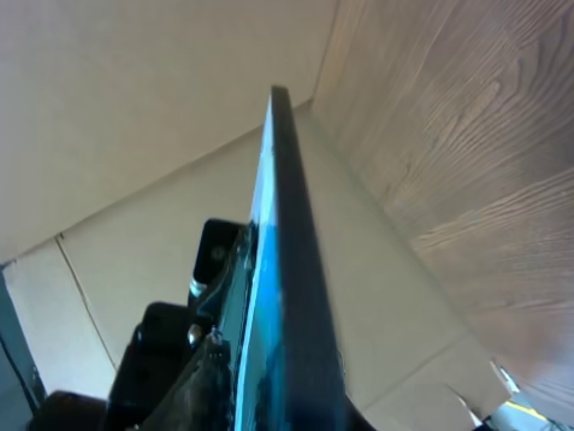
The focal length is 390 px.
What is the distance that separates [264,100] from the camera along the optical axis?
77.7 centimetres

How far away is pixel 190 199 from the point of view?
0.90 meters

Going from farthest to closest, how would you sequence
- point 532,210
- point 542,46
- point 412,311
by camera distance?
point 412,311
point 532,210
point 542,46

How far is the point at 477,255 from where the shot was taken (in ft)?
2.25

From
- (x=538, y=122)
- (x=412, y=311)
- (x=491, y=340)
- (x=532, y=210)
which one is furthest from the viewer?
(x=412, y=311)

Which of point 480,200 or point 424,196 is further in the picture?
point 424,196

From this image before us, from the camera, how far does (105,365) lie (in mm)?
817

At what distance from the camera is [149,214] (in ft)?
2.91

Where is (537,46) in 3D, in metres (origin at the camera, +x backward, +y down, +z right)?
(-0.387, -0.163, 0.241)

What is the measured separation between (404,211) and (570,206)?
1.204ft

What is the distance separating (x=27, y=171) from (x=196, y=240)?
39.6cm

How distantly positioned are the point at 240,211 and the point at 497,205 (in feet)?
1.73

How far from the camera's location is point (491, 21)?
16.22 inches

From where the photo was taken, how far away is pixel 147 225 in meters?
0.88

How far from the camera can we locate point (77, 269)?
2.797 feet

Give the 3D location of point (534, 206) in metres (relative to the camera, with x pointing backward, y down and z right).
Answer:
(-0.507, -0.011, 0.311)

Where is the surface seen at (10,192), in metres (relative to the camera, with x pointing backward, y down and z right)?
(-0.577, -0.036, -0.429)

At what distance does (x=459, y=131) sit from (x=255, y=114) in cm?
41.5

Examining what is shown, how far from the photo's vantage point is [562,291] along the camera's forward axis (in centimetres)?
55.6

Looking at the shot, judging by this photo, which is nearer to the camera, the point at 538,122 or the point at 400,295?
the point at 538,122

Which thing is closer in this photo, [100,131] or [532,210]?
[532,210]

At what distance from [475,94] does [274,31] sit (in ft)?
0.98

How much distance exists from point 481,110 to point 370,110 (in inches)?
9.55
